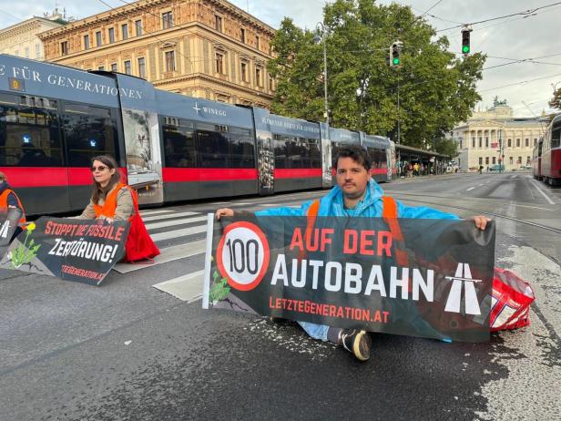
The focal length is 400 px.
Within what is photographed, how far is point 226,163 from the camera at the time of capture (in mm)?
14727

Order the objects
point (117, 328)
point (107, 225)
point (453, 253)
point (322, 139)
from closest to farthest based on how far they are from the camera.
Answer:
1. point (453, 253)
2. point (117, 328)
3. point (107, 225)
4. point (322, 139)

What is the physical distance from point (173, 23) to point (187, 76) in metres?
5.73

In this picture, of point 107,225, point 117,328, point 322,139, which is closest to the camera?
point 117,328

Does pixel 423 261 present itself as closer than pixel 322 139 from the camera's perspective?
Yes

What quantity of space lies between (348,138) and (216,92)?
71.3 feet

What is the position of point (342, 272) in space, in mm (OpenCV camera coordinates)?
(446, 446, 2879)

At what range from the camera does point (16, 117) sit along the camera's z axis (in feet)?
28.2

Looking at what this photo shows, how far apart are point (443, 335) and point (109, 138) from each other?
10.2 meters

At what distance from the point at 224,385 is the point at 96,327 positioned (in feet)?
4.75

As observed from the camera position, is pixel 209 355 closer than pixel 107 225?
Yes

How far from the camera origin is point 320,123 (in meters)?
21.3

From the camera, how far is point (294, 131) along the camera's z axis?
19.2 meters

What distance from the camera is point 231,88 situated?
44.0m

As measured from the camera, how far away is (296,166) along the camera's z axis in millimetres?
19375

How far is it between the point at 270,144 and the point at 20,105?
9980mm

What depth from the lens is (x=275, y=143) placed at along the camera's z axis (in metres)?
17.6

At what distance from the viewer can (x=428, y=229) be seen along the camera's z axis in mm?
2703

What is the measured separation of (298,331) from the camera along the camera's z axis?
3.08 meters

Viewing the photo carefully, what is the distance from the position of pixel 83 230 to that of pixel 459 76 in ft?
155

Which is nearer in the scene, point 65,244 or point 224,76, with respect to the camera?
point 65,244

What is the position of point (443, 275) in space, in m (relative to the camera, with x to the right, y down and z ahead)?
(1.07, 0.42, 2.62)

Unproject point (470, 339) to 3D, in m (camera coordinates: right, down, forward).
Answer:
(1.21, 0.82, 2.57)
